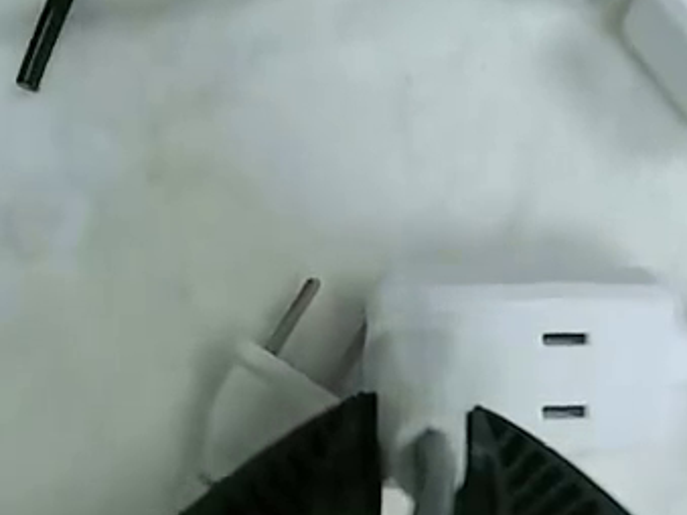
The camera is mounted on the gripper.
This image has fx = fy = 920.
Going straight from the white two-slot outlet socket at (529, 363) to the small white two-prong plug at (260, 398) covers 5.1cm.
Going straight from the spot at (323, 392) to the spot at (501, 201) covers 4.8cm.
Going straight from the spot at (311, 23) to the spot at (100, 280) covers 6.4cm.
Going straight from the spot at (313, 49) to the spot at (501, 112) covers 3.9cm.
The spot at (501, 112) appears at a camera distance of 17.4cm.
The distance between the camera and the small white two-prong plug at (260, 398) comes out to 16.8cm.
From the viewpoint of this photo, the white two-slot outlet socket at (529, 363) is 14.7cm away.
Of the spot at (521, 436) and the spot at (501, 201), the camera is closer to the spot at (521, 436).
